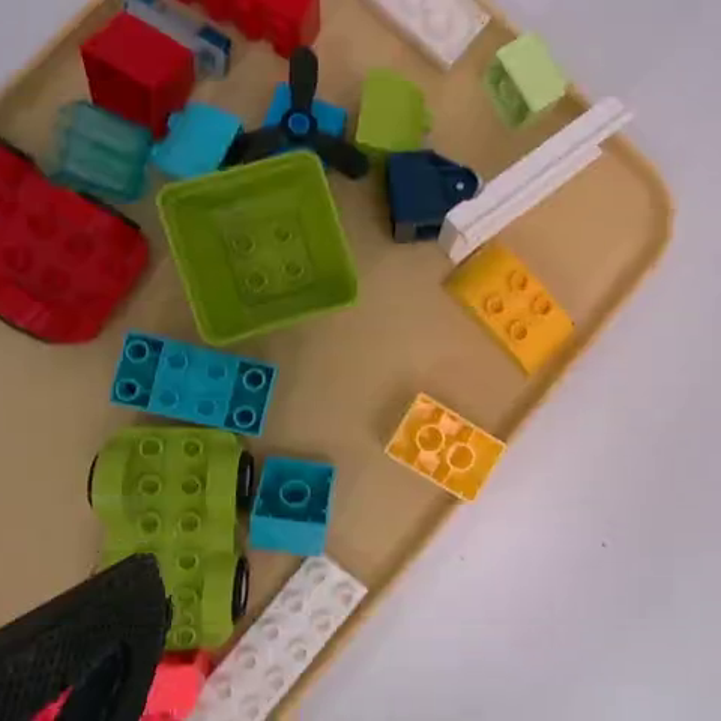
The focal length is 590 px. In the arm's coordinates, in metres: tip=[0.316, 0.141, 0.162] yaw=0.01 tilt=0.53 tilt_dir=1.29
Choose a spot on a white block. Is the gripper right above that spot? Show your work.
White block: pixel (277, 649)
Going straight down, the gripper lands at: (384, 457)
Error right in the picture ≈ -0.049 m
Error up in the picture ≈ -0.086 m
Picture right, in the arm's axes = (cos(yaw), sin(yaw)) = (cos(0.01), sin(0.01)) = (1.000, 0.010)
Picture up, in the arm's axes = (-sin(yaw), cos(yaw)) = (-0.010, 1.000)
Move = error right × picture right + error up × picture up = -0.049 × (1.000, 0.010) + (-0.086) × (-0.010, 1.000) = (-0.048, -0.086) m
Goal = tip + move = (0.316, 0.141) + (-0.048, -0.086) = (0.268, 0.055) m
Length of the move = √((-0.048)² + (-0.086)²) = 0.098 m
Lined up (within 0.02 m)? 0.098 ≥ 0.02, so no
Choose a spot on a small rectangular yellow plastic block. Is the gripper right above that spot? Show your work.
Small rectangular yellow plastic block: pixel (446, 449)
Going straight down, the gripper lands at: (384, 457)
Error right in the picture ≈ 0.027 m
Error up in the picture ≈ 0.005 m
Picture right, in the arm's axes = (cos(yaw), sin(yaw)) = (cos(0.01), sin(0.01)) = (1.000, 0.010)
Picture up, in the arm's axes = (-sin(yaw), cos(yaw)) = (-0.010, 1.000)
Move = error right × picture right + error up × picture up = 0.027 × (1.000, 0.010) + 0.005 × (-0.010, 1.000) = (0.027, 0.005) m
Goal = tip + move = (0.316, 0.141) + (0.027, 0.005) = (0.343, 0.146) m
Length of the move = √(0.027² + 0.005²) = 0.027 m
Lined up (within 0.02 m)? 0.027 ≥ 0.02, so no
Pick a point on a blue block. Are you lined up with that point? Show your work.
Blue block: pixel (173, 379)
Going straight down, the gripper lands at: (384, 457)
Error right in the picture ≈ -0.090 m
Error up in the picture ≈ 0.037 m
Picture right, in the arm's axes = (cos(yaw), sin(yaw)) = (cos(0.01), sin(0.01)) = (1.000, 0.010)
Picture up, in the arm's axes = (-sin(yaw), cos(yaw)) = (-0.010, 1.000)
Move = error right × picture right + error up × picture up = -0.090 × (1.000, 0.010) + 0.037 × (-0.010, 1.000) = (-0.090, 0.036) m
Goal = tip + move = (0.316, 0.141) + (-0.090, 0.036) = (0.226, 0.177) m
Length of the move = √((-0.090)² + 0.036²) = 0.097 m
Lined up (within 0.02 m)? 0.097 ≥ 0.02, so no
